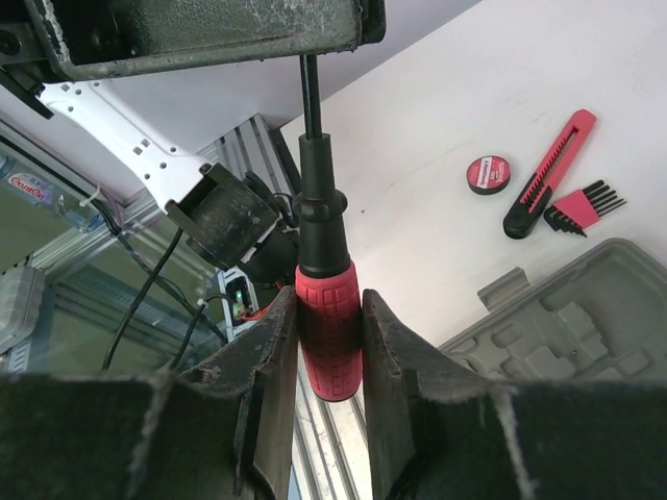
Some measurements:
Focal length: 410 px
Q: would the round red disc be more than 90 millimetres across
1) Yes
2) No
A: 2
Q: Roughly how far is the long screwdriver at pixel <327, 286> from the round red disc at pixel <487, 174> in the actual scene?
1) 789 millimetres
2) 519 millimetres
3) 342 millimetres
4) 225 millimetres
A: 3
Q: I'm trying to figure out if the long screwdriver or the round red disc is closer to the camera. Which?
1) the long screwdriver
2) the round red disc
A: 1
